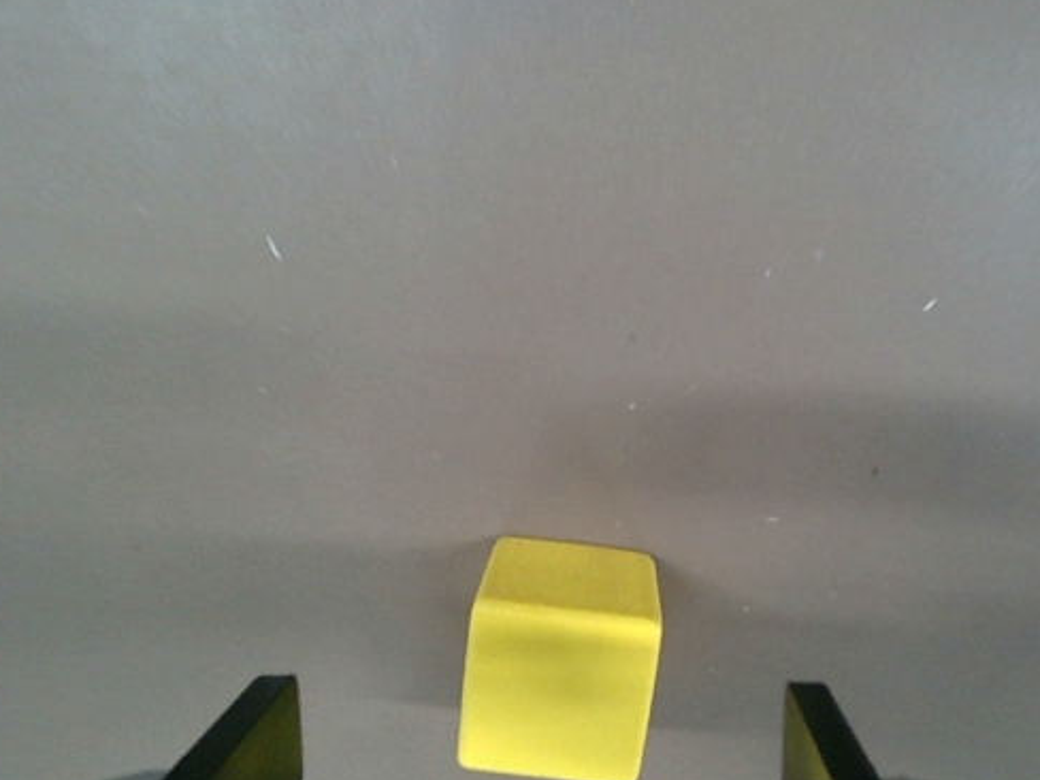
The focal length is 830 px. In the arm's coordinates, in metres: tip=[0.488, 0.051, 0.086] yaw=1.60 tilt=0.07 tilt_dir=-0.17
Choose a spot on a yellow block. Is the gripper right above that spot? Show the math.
Yellow block: at (563, 648)
Where the gripper would land: (569, 544)
Gap right in the image ≈ 0.000 m
Gap up in the image ≈ -0.016 m
Image right, in the arm's axes = (cos(yaw), sin(yaw)) = (cos(1.60), sin(1.60)) = (-0.029, 1.000)
Image up, in the arm's axes = (-sin(yaw), cos(yaw)) = (-1.000, -0.029)
Move = gap right × image right + gap up × image up = 0.000 × (-0.029, 1.000) + (-0.016) × (-1.000, -0.029) = (0.016, 0.000) m
Target = tip + move = (0.488, 0.051) + (0.016, 0.000) = (0.504, 0.051) m
Distance to move = √(0.016² + 0.000²) = 0.016 m
Lined up (within 0.02 m)? 0.016 < 0.02, so yes
